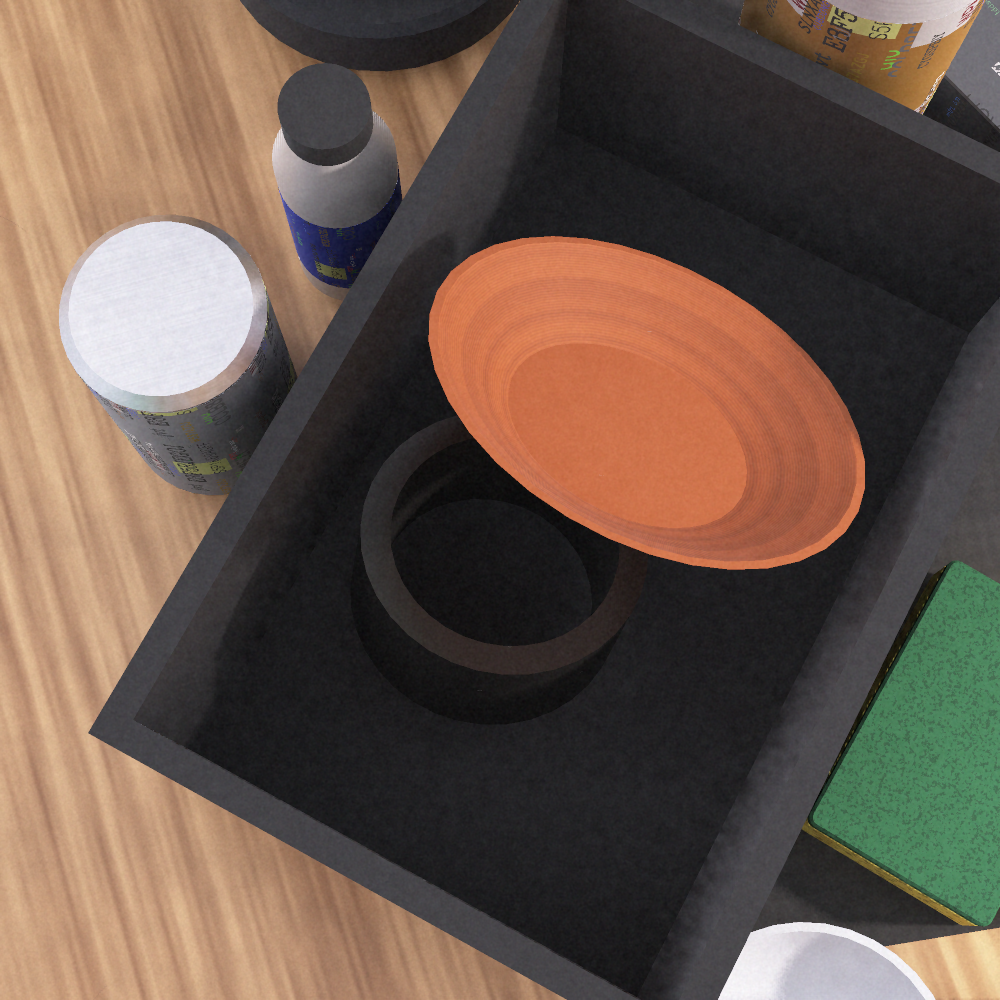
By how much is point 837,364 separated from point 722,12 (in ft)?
0.509

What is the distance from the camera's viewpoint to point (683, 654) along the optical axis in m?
0.646

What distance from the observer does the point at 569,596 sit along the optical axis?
651mm

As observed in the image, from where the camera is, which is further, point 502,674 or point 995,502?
point 995,502

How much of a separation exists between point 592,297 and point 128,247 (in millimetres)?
151

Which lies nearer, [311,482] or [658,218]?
[311,482]

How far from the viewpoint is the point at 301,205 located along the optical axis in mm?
595

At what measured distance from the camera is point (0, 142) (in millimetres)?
694

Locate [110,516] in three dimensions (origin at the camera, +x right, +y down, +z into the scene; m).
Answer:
(-0.147, 0.006, 0.660)

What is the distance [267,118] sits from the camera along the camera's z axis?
2.287 feet

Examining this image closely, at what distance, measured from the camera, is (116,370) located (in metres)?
0.546

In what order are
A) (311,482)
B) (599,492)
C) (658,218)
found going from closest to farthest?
(599,492), (311,482), (658,218)

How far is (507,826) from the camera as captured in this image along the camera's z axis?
632 mm

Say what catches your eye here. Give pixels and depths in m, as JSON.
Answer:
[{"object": "bottle", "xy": [334, 173], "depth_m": 0.577}]

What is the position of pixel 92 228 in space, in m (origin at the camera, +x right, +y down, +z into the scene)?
(-0.160, -0.106, 0.686)

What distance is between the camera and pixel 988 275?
62.5cm

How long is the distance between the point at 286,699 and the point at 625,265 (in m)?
0.201

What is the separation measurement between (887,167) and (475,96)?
0.142 m
